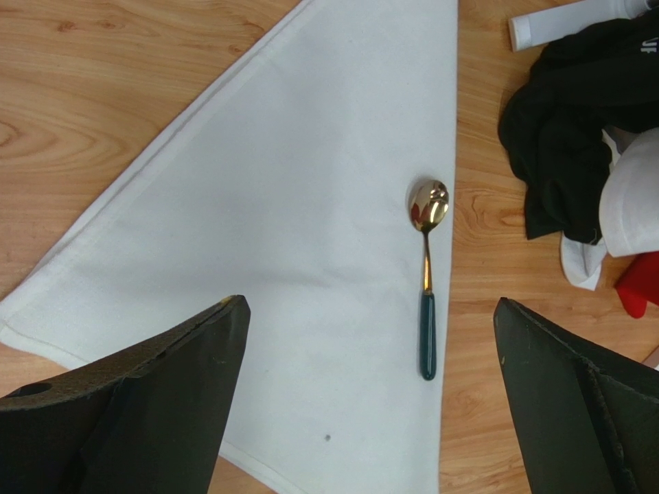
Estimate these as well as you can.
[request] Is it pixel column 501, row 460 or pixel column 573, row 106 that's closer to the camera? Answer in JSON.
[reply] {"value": "pixel column 573, row 106"}
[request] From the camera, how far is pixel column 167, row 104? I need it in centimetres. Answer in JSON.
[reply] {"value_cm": 29.9}
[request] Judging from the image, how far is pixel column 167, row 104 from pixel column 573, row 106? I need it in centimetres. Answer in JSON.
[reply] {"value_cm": 36.3}
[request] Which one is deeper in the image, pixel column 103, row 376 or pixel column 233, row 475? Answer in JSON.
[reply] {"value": "pixel column 233, row 475"}
